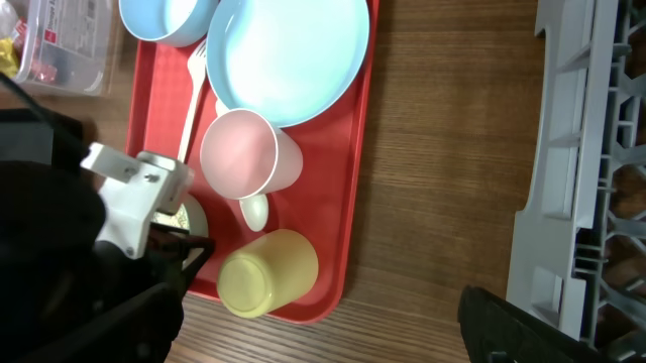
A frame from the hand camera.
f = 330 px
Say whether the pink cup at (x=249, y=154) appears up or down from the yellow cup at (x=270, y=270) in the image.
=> up
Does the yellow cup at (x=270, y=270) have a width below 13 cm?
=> yes
